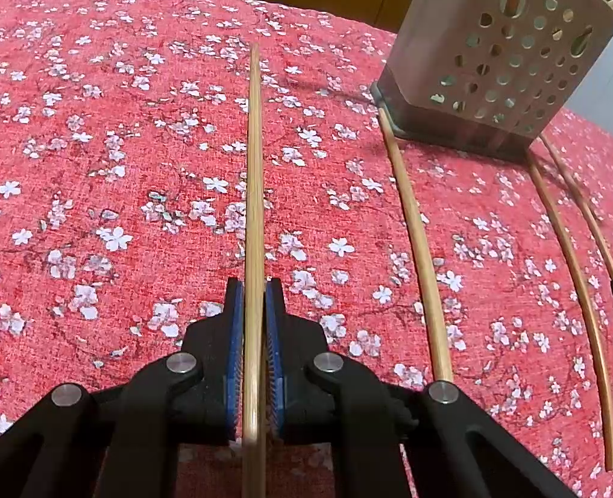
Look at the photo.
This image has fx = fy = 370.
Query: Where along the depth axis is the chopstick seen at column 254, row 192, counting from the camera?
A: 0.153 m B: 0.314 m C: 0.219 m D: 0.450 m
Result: A
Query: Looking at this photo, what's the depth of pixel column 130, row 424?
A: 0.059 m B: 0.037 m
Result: A
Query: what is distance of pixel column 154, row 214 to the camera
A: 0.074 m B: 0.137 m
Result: B
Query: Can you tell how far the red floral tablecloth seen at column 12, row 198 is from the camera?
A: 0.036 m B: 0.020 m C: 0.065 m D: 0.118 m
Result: D
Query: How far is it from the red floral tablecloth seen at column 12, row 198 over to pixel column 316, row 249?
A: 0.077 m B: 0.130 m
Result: B
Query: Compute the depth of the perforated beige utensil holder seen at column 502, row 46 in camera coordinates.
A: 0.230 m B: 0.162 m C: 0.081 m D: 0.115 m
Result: B
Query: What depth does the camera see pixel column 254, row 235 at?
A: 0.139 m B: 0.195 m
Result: A
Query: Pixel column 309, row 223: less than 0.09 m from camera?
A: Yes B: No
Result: B
